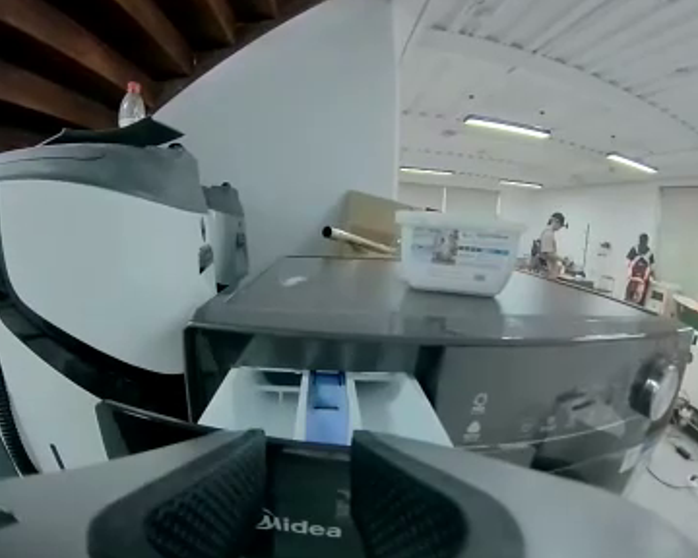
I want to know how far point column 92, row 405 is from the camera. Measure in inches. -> 12.4 in
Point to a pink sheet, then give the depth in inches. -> No pink sheet in view
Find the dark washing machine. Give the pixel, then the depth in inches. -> column 561, row 345, 8.7 in
